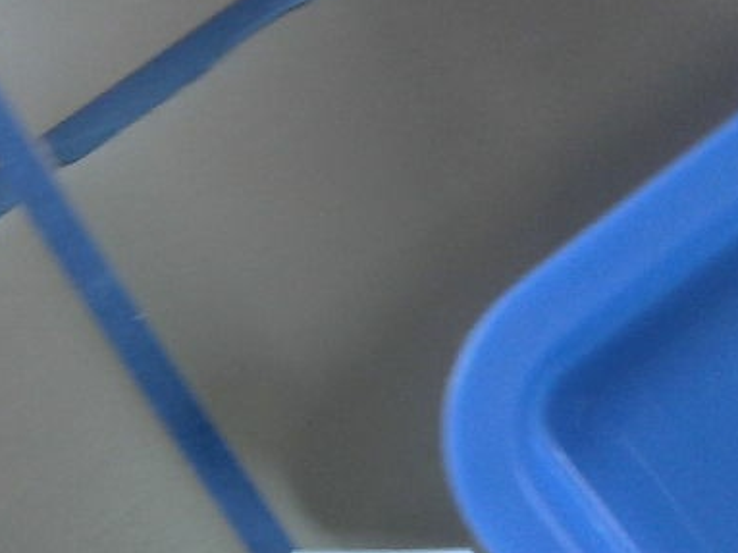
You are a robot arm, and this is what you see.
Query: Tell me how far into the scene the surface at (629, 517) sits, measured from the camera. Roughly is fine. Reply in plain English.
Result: The surface at (629, 517) is at a depth of 212 mm.
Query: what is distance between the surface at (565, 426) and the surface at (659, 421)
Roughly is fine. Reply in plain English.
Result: From the surface at (565, 426) to the surface at (659, 421) it is 22 mm.
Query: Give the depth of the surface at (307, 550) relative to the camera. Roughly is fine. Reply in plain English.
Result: The surface at (307, 550) has a depth from the camera of 213 mm.
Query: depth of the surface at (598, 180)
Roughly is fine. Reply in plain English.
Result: The estimated depth of the surface at (598, 180) from the camera is 215 mm.
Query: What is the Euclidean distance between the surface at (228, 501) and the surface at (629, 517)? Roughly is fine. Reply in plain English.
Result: From the surface at (228, 501) to the surface at (629, 517) it is 97 mm.
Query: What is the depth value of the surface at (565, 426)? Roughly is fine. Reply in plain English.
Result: The z-distance from the camera to the surface at (565, 426) is 213 mm.
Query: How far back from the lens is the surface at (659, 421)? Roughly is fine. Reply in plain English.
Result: In camera coordinates, the surface at (659, 421) has a depth of 213 mm.
